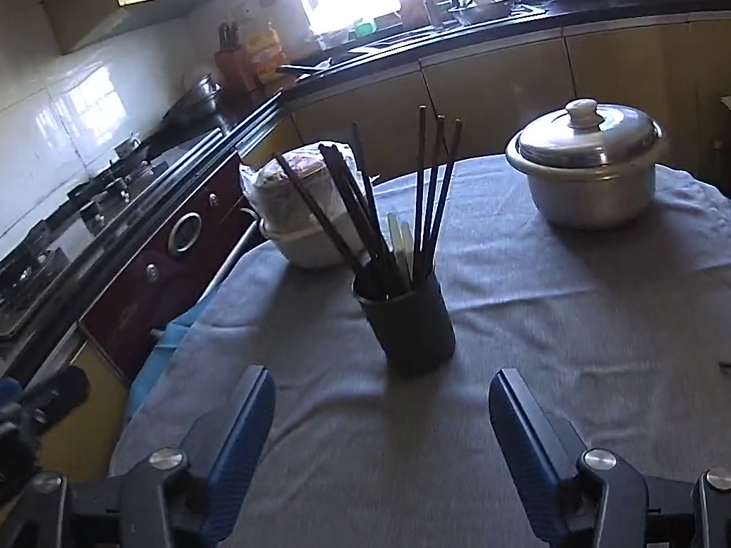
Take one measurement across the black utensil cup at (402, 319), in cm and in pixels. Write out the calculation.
Real size ≈ 7.2 cm
Edges: (373, 330), (445, 304)
Apparent size = √((445 − 373)² + (330 − 304)²) = 77 px
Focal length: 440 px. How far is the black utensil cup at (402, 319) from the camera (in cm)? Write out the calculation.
Distance from the camera = focal length × real size ÷ apparent size = 440 × 7.2 ÷ 77 = 41.1 cm
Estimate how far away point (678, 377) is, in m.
0.307
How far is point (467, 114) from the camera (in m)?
1.216
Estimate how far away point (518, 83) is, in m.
1.134
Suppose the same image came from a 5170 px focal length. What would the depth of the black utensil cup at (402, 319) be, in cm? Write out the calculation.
Distance from the camera = focal length × real size ÷ apparent size = 5170 × 7.2 ÷ 77 = 483.4 cm
